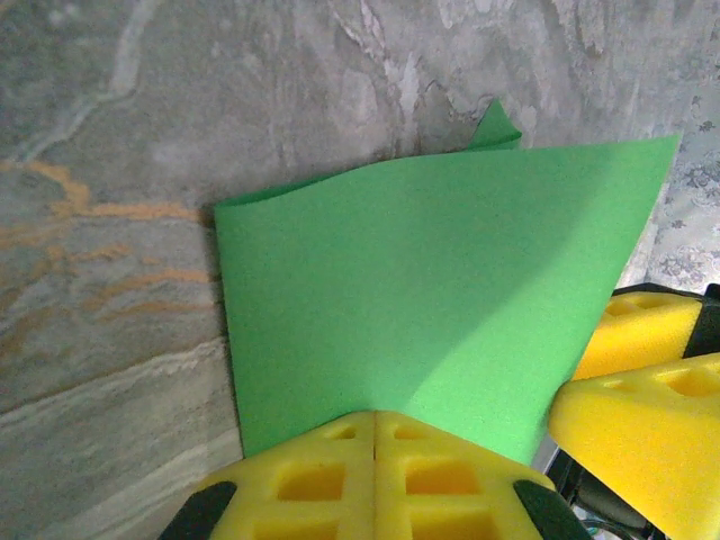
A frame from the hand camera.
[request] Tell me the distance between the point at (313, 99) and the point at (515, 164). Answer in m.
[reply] About 0.051 meters, straight-line.
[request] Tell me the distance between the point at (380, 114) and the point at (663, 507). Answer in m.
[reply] About 0.104 meters, straight-line.
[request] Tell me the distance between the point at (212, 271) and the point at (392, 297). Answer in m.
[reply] About 0.037 meters, straight-line.
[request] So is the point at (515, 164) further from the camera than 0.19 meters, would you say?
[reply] nope
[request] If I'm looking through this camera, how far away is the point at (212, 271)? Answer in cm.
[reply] Looks like 5.7 centimeters.
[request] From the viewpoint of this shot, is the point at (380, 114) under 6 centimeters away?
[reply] nope
